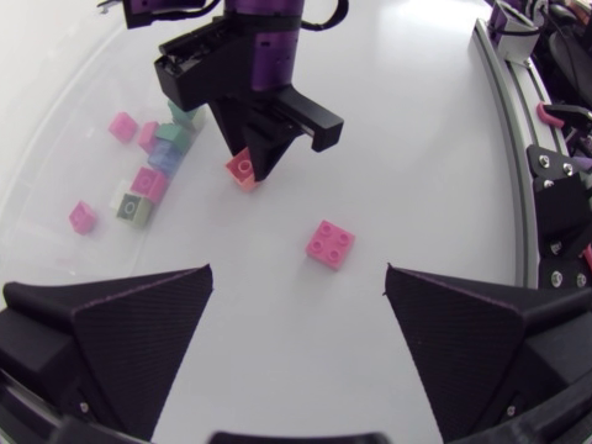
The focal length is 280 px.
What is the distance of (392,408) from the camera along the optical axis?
0.19m

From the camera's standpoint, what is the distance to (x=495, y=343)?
4.2 cm

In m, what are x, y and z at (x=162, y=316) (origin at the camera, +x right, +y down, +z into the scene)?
(-0.036, 0.026, 0.066)

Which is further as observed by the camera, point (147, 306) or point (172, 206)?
point (172, 206)

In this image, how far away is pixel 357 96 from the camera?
0.30 m

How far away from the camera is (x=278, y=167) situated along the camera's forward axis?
284 millimetres

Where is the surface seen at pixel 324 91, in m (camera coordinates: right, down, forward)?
(0.035, -0.158, 0.313)

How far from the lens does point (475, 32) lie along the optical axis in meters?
0.31

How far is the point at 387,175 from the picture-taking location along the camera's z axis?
10.45 inches

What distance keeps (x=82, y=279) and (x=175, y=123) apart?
230 mm

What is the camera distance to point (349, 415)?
0.20m

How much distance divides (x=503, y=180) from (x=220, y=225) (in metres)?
0.31

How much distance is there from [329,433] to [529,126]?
38.0 cm

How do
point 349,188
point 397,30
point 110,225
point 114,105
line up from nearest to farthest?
1. point 349,188
2. point 110,225
3. point 397,30
4. point 114,105

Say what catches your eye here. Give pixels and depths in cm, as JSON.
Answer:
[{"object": "red brick", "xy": [242, 169], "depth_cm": 26.8}]

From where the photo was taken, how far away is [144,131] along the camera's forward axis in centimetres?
31.4

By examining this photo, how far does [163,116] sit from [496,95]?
458 mm

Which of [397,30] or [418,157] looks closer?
[418,157]
